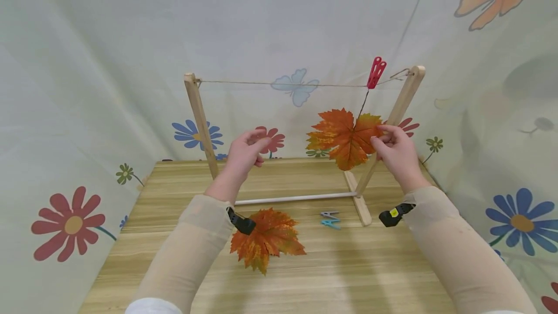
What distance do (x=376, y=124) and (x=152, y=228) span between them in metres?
0.68

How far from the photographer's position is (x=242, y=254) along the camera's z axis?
0.56 m

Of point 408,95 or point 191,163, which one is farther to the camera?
point 191,163

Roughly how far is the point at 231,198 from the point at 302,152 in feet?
1.55

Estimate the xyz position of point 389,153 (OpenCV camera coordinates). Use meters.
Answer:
(0.200, -0.010, 0.405)

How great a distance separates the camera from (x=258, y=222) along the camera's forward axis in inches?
23.81

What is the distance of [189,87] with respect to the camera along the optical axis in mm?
336

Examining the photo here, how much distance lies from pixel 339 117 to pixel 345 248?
393 mm

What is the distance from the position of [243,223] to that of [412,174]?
326 mm

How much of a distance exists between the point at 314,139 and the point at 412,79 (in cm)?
22.4

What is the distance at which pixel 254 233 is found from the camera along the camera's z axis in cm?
59.2

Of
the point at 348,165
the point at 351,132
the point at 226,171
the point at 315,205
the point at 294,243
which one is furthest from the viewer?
the point at 315,205

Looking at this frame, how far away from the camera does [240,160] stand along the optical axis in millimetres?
402

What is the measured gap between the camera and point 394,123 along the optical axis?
1.447 feet

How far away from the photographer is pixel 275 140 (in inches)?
29.17

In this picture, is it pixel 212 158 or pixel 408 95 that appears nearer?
pixel 408 95

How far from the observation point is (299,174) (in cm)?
76.7

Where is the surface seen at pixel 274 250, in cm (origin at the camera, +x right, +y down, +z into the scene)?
(-2.5, 27.0, 56.7)

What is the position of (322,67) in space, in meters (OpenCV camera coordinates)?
(0.095, -0.247, 0.527)

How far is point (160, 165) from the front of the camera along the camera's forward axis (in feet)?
2.65

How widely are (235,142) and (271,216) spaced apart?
0.30 m

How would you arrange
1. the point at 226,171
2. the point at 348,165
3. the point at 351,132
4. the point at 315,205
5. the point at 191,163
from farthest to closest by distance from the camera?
1. the point at 191,163
2. the point at 315,205
3. the point at 348,165
4. the point at 351,132
5. the point at 226,171

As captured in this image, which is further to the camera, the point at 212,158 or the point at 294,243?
the point at 294,243
